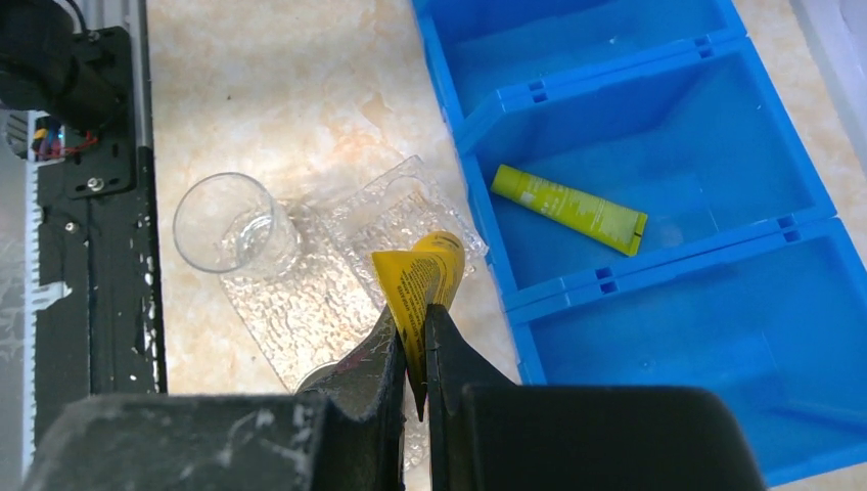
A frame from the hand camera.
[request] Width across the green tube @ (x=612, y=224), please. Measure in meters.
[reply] 0.034m
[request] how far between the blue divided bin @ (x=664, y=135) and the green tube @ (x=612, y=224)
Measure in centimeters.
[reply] 11.5cm
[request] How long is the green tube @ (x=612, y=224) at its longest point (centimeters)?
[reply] 14.9cm
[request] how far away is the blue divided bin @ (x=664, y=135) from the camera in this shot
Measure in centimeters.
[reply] 44.1cm
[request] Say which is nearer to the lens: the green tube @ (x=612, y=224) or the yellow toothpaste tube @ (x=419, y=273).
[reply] the yellow toothpaste tube
